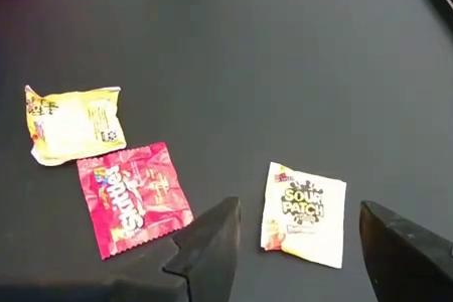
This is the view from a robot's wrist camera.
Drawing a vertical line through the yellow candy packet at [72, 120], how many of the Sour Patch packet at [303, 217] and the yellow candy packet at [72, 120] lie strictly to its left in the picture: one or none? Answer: none
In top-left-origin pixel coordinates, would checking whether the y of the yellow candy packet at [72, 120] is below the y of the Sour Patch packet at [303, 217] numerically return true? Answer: yes
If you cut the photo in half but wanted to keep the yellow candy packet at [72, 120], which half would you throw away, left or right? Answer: right
